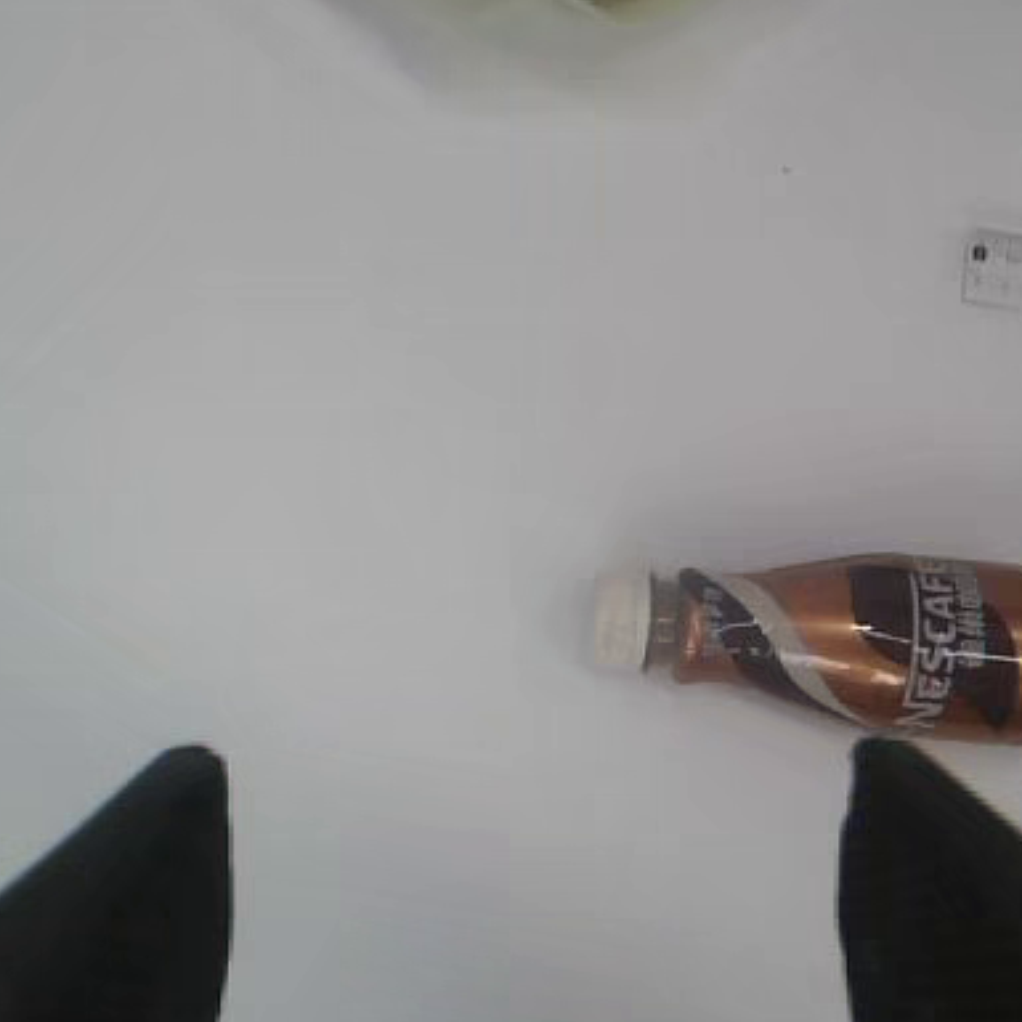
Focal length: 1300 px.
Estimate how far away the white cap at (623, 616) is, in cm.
40.6
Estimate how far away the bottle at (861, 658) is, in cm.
40.5
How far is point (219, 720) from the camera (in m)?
0.433
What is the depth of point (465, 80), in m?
0.481
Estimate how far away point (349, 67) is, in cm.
47.9
